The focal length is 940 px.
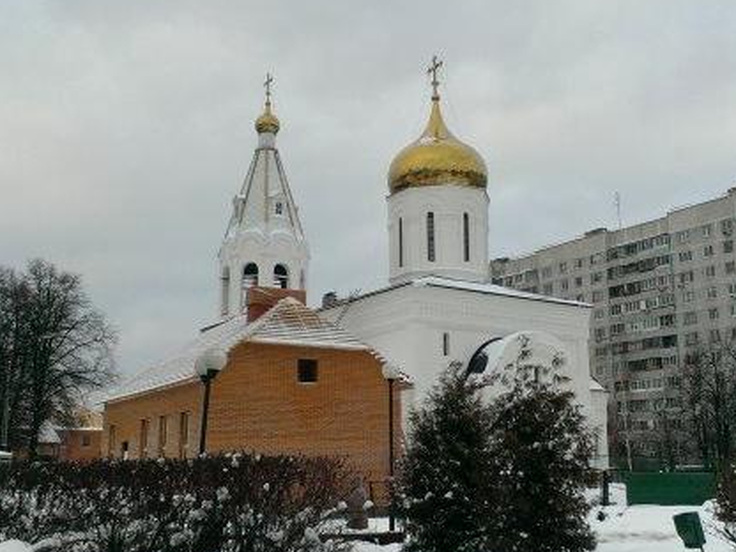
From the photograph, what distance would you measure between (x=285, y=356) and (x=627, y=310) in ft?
150

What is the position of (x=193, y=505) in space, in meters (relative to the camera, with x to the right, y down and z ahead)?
(-1.92, 2.52, 10.29)

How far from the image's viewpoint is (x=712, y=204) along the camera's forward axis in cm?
5803

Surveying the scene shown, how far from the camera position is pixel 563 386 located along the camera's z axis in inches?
1368

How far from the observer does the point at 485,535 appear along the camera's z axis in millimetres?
11939

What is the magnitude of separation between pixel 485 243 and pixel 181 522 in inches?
1095

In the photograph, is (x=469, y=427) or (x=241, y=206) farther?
(x=241, y=206)

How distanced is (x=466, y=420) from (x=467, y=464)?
61 centimetres

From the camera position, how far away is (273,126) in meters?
37.4

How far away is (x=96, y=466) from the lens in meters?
11.1

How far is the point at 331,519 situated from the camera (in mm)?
11363

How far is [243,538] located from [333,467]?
5.22 feet

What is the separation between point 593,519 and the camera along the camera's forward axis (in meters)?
19.2

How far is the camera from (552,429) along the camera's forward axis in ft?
41.2

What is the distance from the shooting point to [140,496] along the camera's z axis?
34.2ft

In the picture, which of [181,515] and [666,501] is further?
[666,501]

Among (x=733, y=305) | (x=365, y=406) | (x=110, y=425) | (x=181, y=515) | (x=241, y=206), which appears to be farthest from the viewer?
(x=733, y=305)

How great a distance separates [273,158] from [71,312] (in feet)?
34.3

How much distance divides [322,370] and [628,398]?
145ft

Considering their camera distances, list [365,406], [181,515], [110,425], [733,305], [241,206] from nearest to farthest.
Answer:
[181,515] → [365,406] → [110,425] → [241,206] → [733,305]

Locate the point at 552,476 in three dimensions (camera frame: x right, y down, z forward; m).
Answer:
(2.42, 2.63, 12.23)

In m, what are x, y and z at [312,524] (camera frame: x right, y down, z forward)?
(-0.63, 2.81, 10.57)

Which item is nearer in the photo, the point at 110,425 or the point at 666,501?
the point at 666,501
